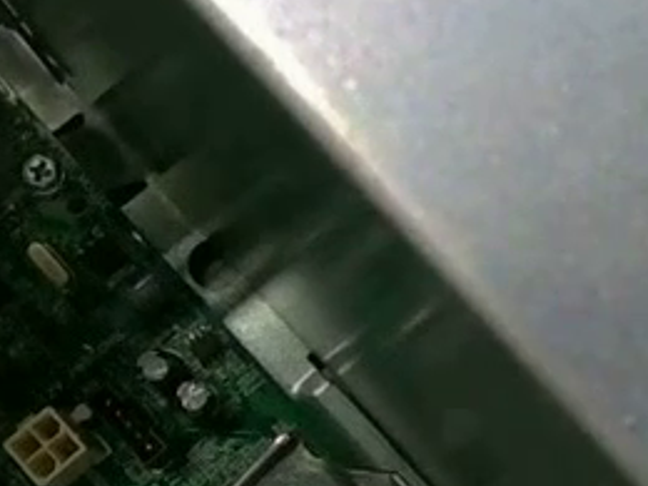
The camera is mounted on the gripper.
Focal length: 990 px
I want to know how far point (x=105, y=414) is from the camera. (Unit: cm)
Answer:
~18.0 cm.
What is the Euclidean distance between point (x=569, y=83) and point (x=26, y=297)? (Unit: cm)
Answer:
~16.0 cm.
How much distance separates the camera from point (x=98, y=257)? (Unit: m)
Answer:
~0.191 m.
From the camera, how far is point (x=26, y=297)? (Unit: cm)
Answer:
~18.9 cm.
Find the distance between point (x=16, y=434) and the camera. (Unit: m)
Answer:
~0.170 m.
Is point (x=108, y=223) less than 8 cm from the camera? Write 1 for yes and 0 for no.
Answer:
0
